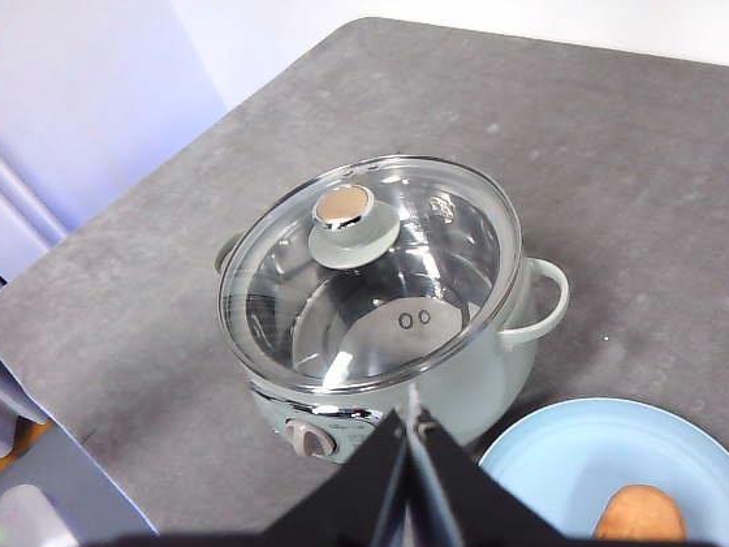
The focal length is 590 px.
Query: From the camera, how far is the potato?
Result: about 0.363 m
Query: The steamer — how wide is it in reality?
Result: about 0.234 m
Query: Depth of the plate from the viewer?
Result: about 0.446 m
